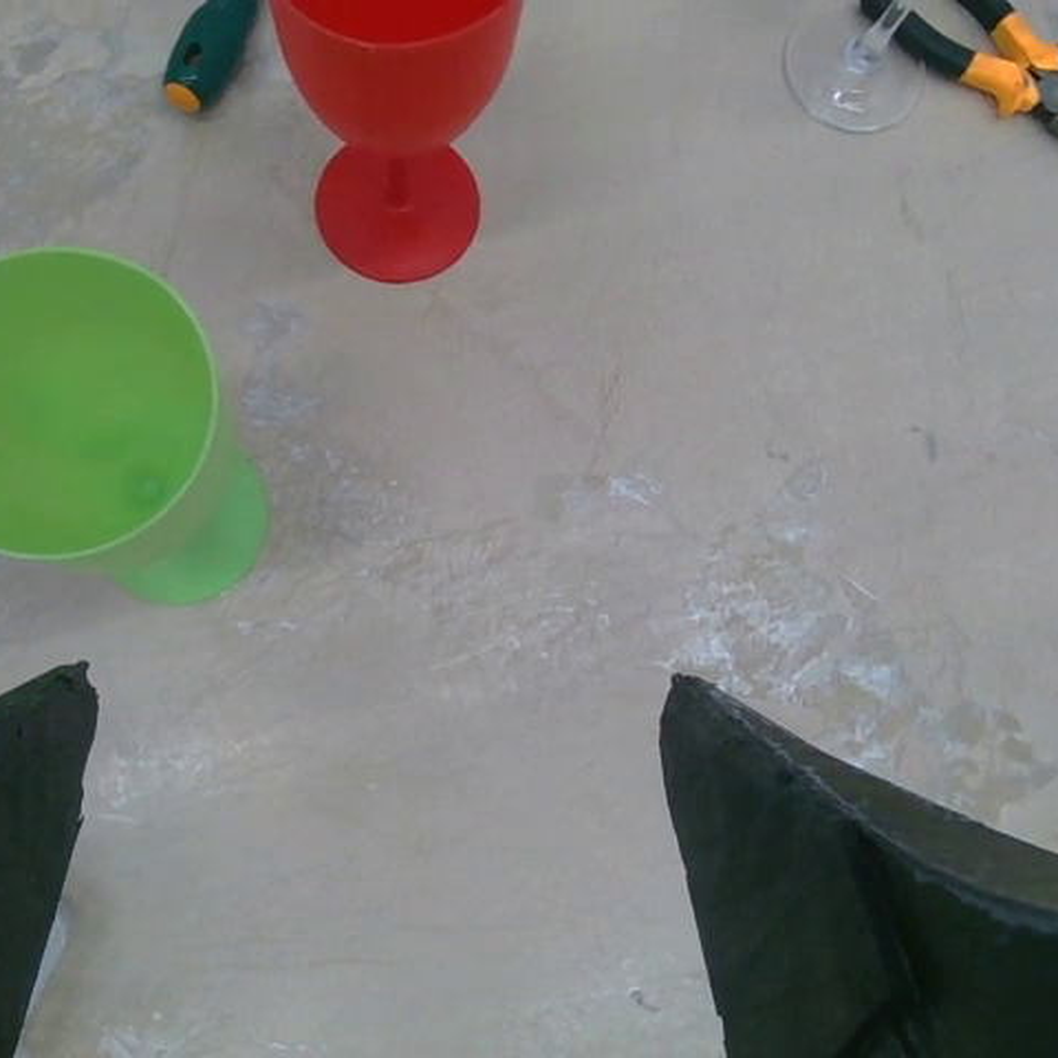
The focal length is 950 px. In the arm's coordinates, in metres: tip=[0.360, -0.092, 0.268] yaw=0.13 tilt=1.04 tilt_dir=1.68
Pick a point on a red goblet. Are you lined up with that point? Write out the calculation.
Red goblet: at (397, 65)
Going straight down, the gripper lands at: (382, 714)
Error right in the image ≈ 0.002 m
Error up in the image ≈ 0.179 m
Image right, in the arm's axes = (cos(yaw), sin(yaw)) = (cos(0.13), sin(0.13)) = (0.992, 0.130)
Image up, in the arm's axes = (-sin(yaw), cos(yaw)) = (-0.130, 0.992)
Move = error right × image right + error up × image up = 0.002 × (0.992, 0.130) + 0.179 × (-0.130, 0.992) = (-0.021, 0.178) m
New position = tip + move = (0.360, -0.092) + (-0.021, 0.178) = (0.339, 0.086) m
Length of the move = √((-0.021)² + 0.178²) = 0.179 m
Lined up (within 0.02 m)? 0.179 ≥ 0.02, so no
